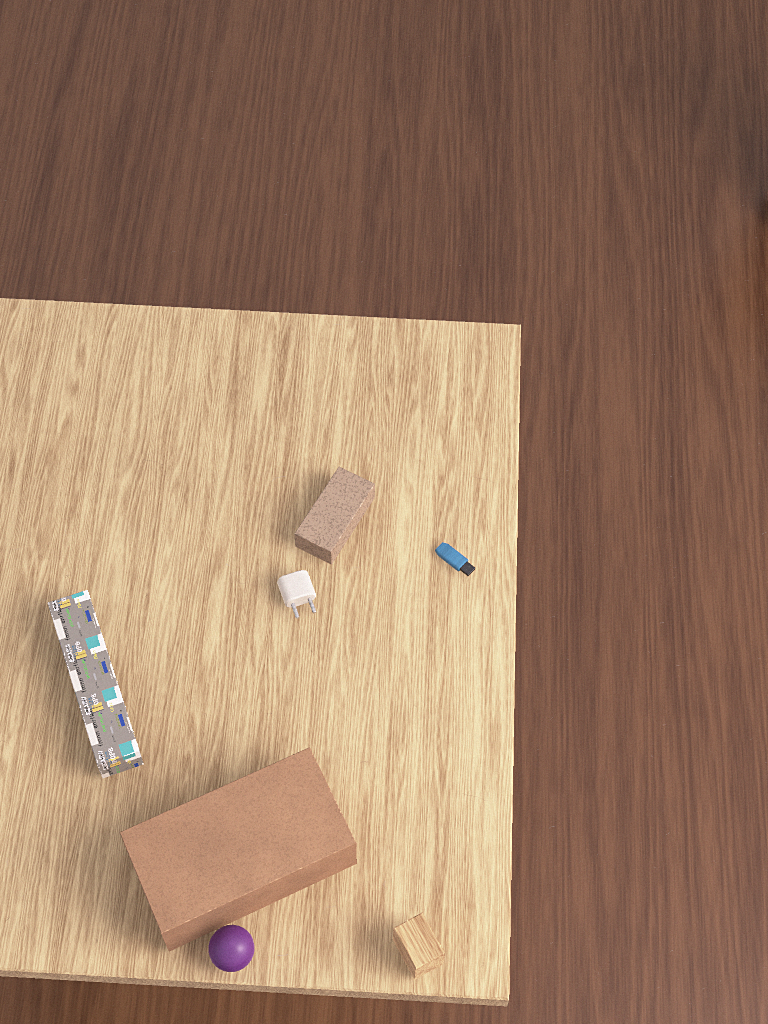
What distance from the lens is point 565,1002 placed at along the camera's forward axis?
218.7cm

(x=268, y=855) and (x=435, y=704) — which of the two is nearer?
(x=268, y=855)

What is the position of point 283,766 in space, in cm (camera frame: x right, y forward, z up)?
(-9.8, 155.7, -24.9)

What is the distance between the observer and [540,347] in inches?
107.26

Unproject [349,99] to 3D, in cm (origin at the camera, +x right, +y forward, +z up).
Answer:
(-6.5, 300.0, 77.8)

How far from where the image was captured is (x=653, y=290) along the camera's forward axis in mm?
2786

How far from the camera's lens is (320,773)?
1.554 m

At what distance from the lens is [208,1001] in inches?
85.97

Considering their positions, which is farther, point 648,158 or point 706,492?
point 648,158

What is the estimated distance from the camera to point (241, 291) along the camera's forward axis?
2777mm

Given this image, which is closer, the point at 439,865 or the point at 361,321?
the point at 439,865

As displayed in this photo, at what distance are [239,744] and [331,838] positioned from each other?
0.170m

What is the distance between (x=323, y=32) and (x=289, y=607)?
1717 millimetres

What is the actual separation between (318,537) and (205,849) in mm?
374

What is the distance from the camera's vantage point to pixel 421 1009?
2181mm

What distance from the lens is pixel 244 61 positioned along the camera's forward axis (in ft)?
9.990

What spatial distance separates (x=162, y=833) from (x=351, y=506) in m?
0.422
